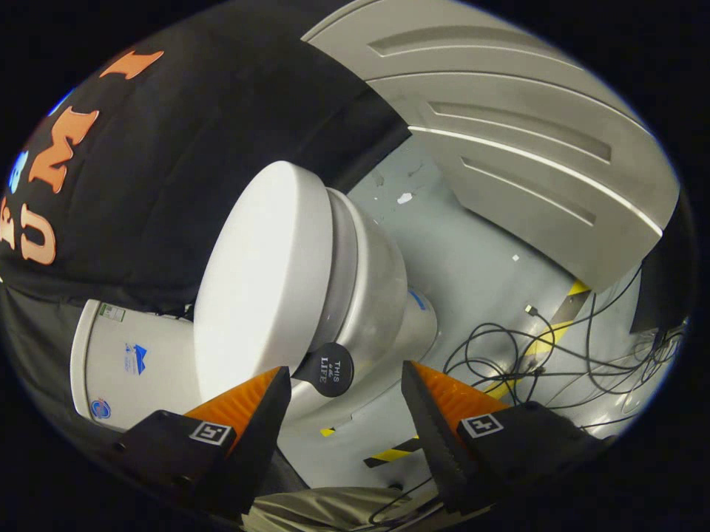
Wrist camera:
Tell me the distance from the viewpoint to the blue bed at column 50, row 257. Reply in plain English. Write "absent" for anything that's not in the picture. absent
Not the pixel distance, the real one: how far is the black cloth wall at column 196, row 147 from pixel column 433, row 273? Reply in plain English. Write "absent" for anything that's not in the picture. The Euclidean distance from the black cloth wall at column 196, row 147 to pixel column 433, row 273 measures 0.882 meters.
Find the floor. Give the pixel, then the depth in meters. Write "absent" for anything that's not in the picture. column 476, row 258, 0.515 meters
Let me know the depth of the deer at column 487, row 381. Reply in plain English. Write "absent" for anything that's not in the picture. absent
